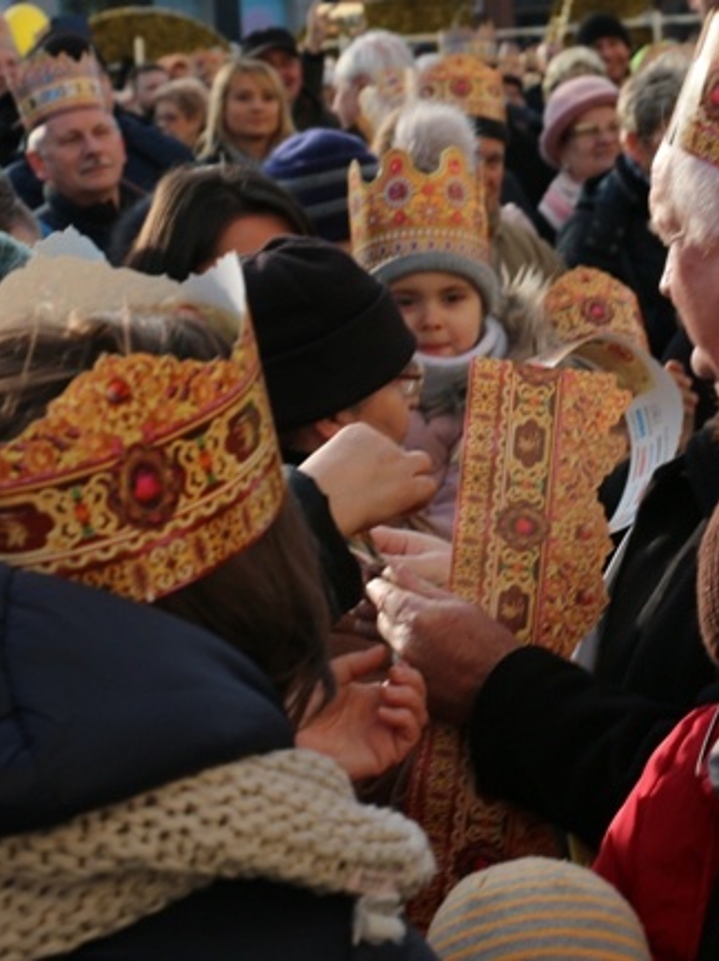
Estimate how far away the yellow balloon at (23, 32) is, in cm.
1366.4
